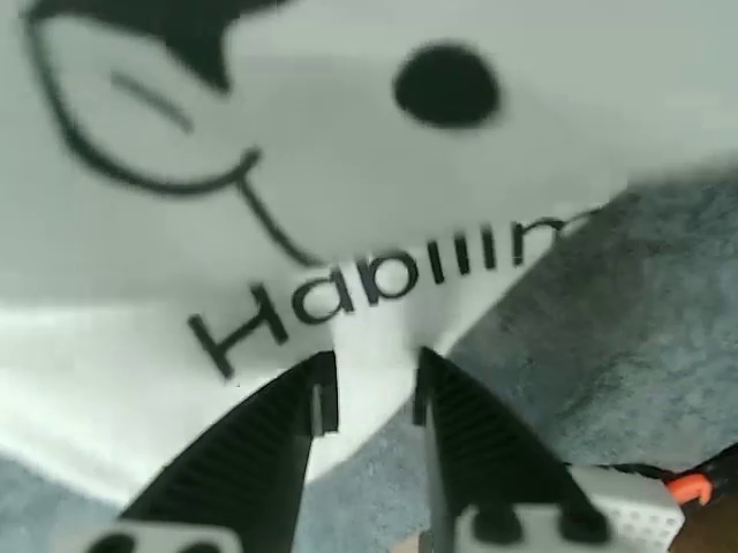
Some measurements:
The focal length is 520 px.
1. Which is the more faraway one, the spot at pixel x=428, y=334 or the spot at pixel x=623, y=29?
The spot at pixel x=428, y=334 is the more distant one.
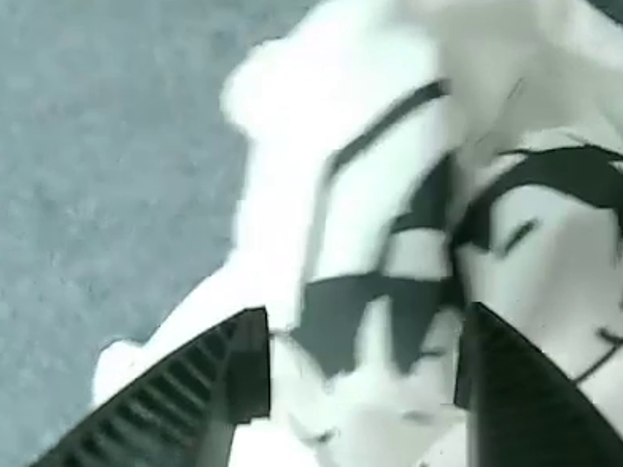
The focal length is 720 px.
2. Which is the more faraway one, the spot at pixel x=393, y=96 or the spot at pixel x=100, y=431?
The spot at pixel x=393, y=96 is the more distant one.
